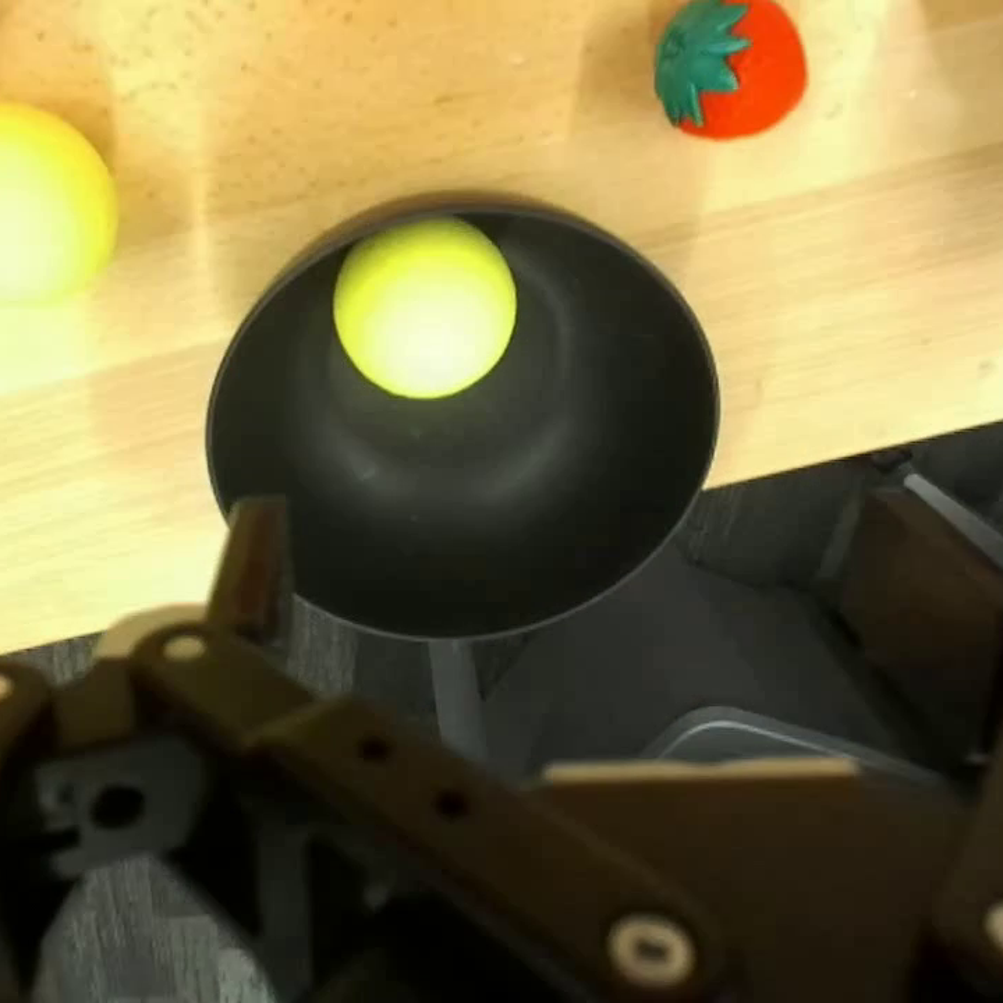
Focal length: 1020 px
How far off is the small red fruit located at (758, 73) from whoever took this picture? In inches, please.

Its depth is about 11.5in.

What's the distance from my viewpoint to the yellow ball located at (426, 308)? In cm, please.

Approximately 31.4cm.

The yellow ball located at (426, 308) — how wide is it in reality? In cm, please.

Approximately 5.9cm.

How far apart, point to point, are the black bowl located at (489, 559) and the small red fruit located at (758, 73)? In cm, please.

The distance is about 19.4cm.

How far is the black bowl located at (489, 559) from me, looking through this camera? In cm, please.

Roughly 40.1cm.

